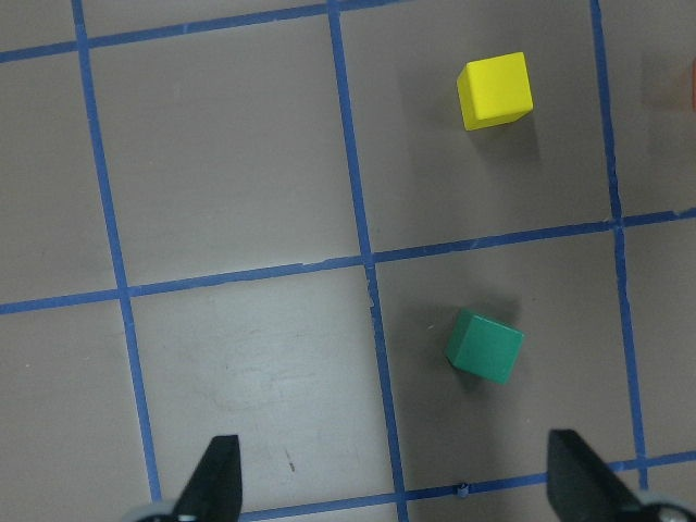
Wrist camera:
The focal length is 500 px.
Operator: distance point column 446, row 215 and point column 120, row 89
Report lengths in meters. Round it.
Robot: 0.33 m
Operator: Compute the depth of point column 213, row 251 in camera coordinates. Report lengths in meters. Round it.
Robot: 0.49 m
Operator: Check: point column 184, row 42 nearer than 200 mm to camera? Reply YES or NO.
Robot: NO
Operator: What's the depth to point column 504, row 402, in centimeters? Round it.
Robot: 50 cm
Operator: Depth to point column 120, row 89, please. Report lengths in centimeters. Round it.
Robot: 48 cm
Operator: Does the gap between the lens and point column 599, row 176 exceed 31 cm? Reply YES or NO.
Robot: YES
